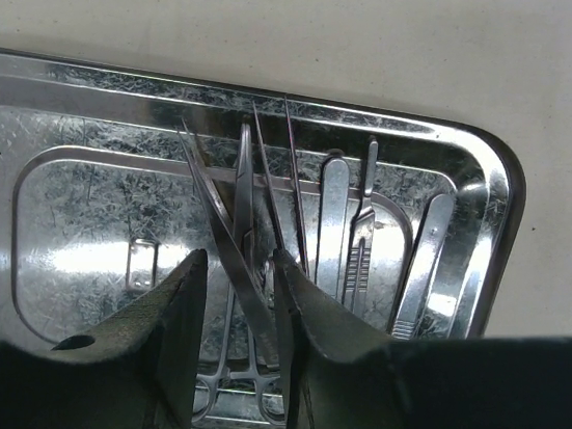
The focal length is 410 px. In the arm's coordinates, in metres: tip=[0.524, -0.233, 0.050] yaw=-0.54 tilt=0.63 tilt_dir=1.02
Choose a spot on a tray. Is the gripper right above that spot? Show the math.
Tray: pixel (63, 206)
Spot straight below the gripper: (242, 233)
Error right in the image ≈ -0.075 m
Error up in the image ≈ 0.011 m
Image right, in the arm's axes = (cos(yaw), sin(yaw)) = (cos(-0.54), sin(-0.54)) = (0.858, -0.514)
Image up, in the arm's axes = (-sin(yaw), cos(yaw)) = (0.514, 0.858)
Move = error right · image right + error up · image up = -0.075 · (0.858, -0.514) + 0.011 · (0.514, 0.858) = (-0.059, 0.048) m
New position = tip + move = (0.524, -0.233) + (-0.059, 0.048) = (0.465, -0.185) m
Length of the move = √((-0.059)² + 0.048²) = 0.076 m
Lined up (within 0.02 m)? 0.076 ≥ 0.02, so no
